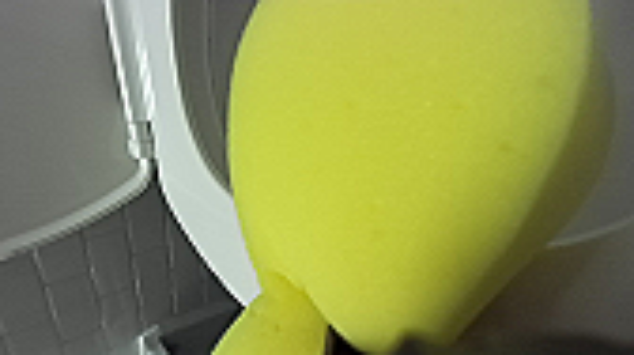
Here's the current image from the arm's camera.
Q: Figure out whether point 152,243 or point 50,122 is nearer the camera.
A: point 50,122
Q: Estimate the camera's range to point 96,81. Report lengths in cm. Number only.
A: 31.9
Q: From the camera, how far is point 39,224, in cm? Number only.
A: 32.6
Q: If I'm looking through this camera, how far away is point 73,145, in cm? Number only.
A: 32.5
Q: Give me the depth of point 35,35. Report lengths in cm. Number only.
A: 28.9
Q: Calculate the distance from point 39,224 to point 209,171. Report lengths in cm. Number only.
A: 19.4
Q: In this picture, how far from the camera is point 209,171, in cm? Number only.
A: 28.4
